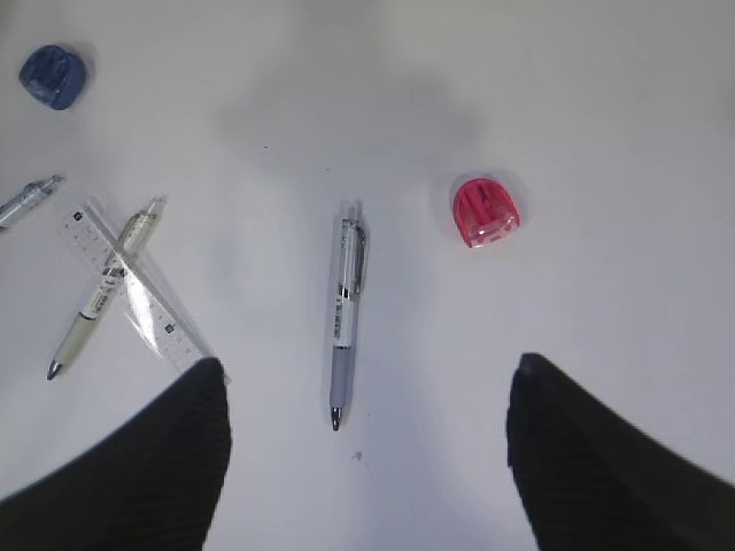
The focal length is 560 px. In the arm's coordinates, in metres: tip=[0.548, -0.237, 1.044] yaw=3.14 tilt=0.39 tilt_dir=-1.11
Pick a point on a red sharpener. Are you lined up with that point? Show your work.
Red sharpener: pixel (486, 212)
Where the gripper would land: (427, 261)
Offset right in the picture ≈ 0.037 m
Offset up in the picture ≈ 0.031 m
Picture right, in the arm's axes = (cos(yaw), sin(yaw)) = (cos(3.14), sin(3.14)) = (-1.000, 0.002)
Picture up, in the arm's axes = (-sin(yaw), cos(yaw)) = (-0.002, -1.000)
Move = offset right · picture right + offset up · picture up = 0.037 · (-1.000, 0.002) + 0.031 · (-0.002, -1.000) = (-0.037, -0.031) m
Target = tip + move = (0.548, -0.237) + (-0.037, -0.031) = (0.511, -0.268) m
Distance to move = √((-0.037)² + (-0.031)²) = 0.048 m
Lined up (within 0.02 m)? 0.048 ≥ 0.02, so no
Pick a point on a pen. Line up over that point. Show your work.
Pen: pixel (139, 229)
Where the gripper would land: (427, 261)
Offset right in the picture ≈ -0.200 m
Offset up in the picture ≈ 0.022 m
Picture right, in the arm's axes = (cos(yaw), sin(yaw)) = (cos(3.14), sin(3.14)) = (-1.000, 0.002)
Picture up, in the arm's axes = (-sin(yaw), cos(yaw)) = (-0.002, -1.000)
Move = offset right · picture right + offset up · picture up = -0.200 · (-1.000, 0.002) + 0.022 · (-0.002, -1.000) = (0.200, -0.022) m
Target = tip + move = (0.548, -0.237) + (0.200, -0.022) = (0.748, -0.259) m
Distance to move = √(0.200² + (-0.022)²) = 0.201 m
Lined up to begin with (within 0.02 m)? 0.201 ≥ 0.02, so no
